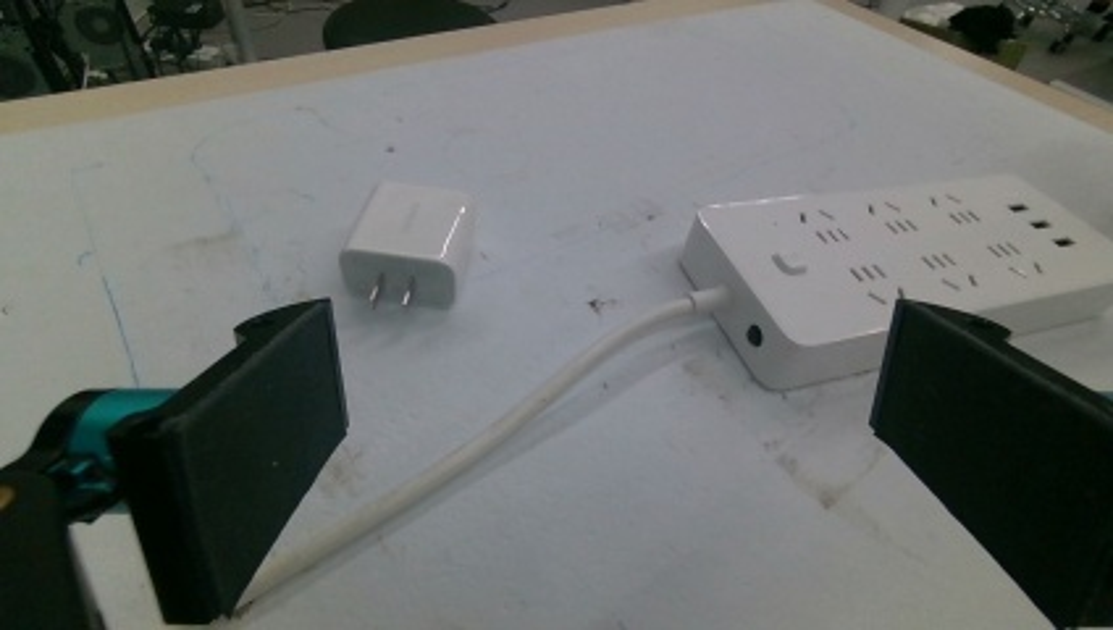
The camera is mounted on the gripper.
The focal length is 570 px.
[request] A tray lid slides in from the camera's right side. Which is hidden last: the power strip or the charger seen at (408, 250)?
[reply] The charger.
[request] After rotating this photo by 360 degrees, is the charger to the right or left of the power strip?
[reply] Left.
